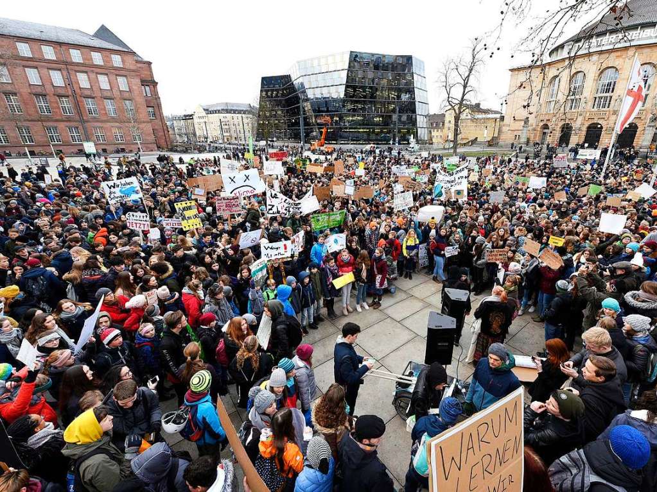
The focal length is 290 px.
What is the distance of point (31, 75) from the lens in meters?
41.6

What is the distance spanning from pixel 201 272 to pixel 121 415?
3.12m

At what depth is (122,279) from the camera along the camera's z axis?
212 inches

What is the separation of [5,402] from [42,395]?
28 centimetres

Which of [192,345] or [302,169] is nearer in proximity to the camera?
[192,345]

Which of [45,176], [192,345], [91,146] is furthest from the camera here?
[91,146]

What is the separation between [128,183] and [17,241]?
446cm

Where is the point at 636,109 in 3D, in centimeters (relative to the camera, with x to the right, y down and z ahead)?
(1251, -557, 1163)

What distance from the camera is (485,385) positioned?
3.52 m

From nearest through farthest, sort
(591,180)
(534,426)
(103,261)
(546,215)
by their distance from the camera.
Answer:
(534,426) → (103,261) → (546,215) → (591,180)

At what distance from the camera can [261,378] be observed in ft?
13.1

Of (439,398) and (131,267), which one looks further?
(131,267)

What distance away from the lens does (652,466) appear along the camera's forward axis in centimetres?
241

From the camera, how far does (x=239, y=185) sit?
34.7 ft

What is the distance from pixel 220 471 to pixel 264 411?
0.59 m

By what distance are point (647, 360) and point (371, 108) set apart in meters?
69.9

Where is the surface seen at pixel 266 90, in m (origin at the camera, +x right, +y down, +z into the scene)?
(-16.69, -41.84, 76.76)

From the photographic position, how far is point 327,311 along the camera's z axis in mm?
7567

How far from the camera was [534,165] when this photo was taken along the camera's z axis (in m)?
26.4

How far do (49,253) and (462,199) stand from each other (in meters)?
15.0

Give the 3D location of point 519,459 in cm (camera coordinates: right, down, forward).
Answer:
(141, 158, 211)

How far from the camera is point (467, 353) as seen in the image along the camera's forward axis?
592cm

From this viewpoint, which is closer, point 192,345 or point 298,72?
point 192,345
